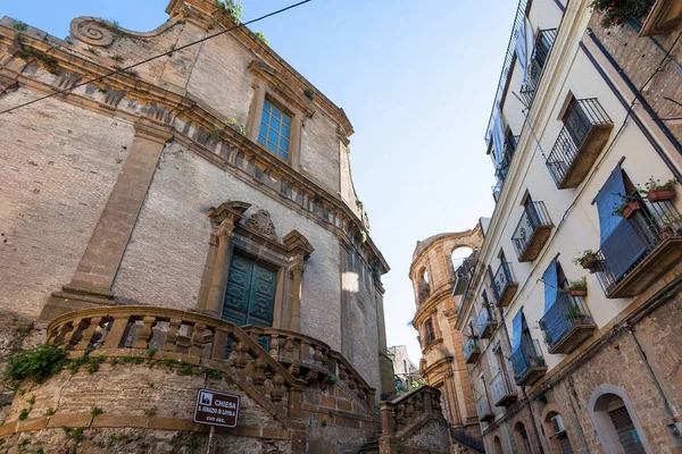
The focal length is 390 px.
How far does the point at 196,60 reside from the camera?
41.5 feet

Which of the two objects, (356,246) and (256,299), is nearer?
(256,299)

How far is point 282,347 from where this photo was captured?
767 cm

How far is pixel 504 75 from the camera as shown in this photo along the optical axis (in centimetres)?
1270

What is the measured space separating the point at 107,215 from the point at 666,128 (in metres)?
10.2

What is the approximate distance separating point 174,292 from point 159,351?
3567 mm

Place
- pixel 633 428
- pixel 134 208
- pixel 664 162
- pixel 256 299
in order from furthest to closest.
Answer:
pixel 256 299, pixel 134 208, pixel 633 428, pixel 664 162

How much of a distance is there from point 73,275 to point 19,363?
2686 millimetres

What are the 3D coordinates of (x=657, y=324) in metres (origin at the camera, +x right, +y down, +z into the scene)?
(4.92, 1.51, 6.06)

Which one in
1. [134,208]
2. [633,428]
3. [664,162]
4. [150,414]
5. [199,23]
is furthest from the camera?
[199,23]

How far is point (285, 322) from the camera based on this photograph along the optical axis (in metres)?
10.1

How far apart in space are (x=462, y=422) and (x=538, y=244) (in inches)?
586

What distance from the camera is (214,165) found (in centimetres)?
1098

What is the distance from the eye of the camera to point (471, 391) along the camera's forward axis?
846 inches

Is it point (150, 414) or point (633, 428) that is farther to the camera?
point (633, 428)

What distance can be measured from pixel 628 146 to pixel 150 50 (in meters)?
12.6

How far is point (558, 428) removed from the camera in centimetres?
1000

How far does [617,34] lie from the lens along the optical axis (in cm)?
698

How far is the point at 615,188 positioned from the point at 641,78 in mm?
1836

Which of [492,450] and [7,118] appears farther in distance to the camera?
[492,450]

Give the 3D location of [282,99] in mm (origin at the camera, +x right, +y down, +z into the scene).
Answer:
(-2307, -5039, 15359)

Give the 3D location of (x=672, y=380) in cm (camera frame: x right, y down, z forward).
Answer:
(498, 232, 586)

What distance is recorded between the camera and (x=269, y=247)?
10.9 m
